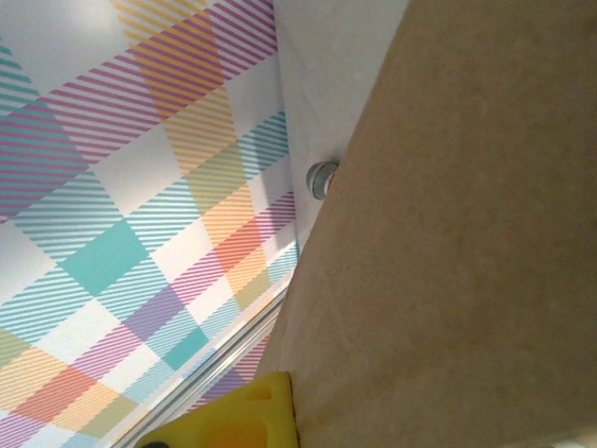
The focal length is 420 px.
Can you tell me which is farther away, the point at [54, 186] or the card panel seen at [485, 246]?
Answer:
The point at [54, 186] sits farther back.
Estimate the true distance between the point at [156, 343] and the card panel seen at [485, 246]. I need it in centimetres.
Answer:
Approximately 72.6cm.
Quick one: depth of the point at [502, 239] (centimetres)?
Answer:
It's about 5.2cm away.
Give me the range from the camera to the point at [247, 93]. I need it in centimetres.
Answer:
Somewhere near 51.3cm.
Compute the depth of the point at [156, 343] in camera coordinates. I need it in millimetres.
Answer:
Its depth is about 699mm.
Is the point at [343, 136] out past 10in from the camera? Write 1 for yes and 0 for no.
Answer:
1
